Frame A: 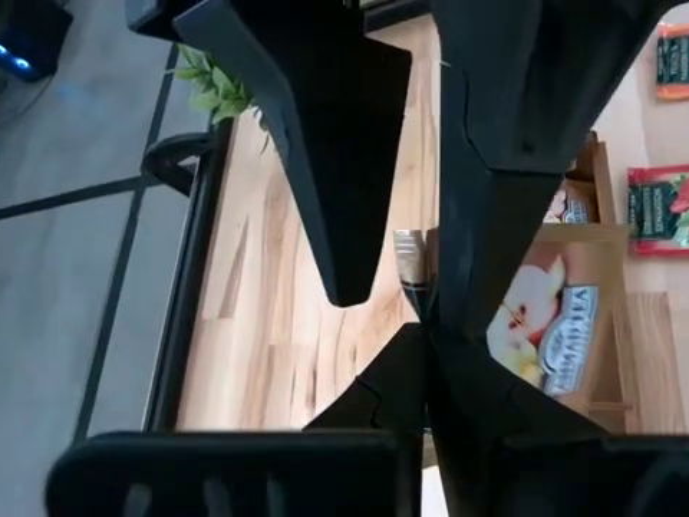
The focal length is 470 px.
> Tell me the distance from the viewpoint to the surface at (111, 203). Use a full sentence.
The distance from the camera to the surface at (111, 203) is 2.32 metres.
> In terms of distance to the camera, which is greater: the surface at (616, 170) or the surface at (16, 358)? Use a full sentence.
Seen from the camera, of the surface at (616, 170) and the surface at (16, 358) the further one is the surface at (16, 358).
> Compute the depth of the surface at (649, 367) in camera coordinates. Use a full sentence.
Looking through the camera, the surface at (649, 367) is about 0.26 metres away.
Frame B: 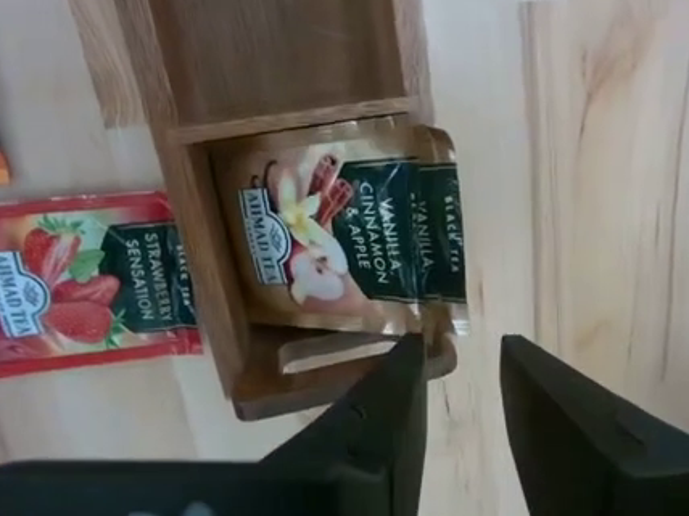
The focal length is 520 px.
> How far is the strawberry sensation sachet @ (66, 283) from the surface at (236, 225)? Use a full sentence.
A straight line from the strawberry sensation sachet @ (66, 283) to the surface at (236, 225) would be 0.07 metres long.
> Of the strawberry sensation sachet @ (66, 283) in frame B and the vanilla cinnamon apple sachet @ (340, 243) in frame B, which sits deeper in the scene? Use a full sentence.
Between the strawberry sensation sachet @ (66, 283) in frame B and the vanilla cinnamon apple sachet @ (340, 243) in frame B, the more distant from the lens is the strawberry sensation sachet.
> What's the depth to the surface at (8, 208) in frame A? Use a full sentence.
The range from the camera to the surface at (8, 208) in frame A is 2.85 metres.
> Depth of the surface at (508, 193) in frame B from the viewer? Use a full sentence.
From the lens, the surface at (508, 193) in frame B is about 0.21 metres away.
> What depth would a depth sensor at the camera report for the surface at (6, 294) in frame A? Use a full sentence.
From the lens, the surface at (6, 294) in frame A is about 2.51 metres away.
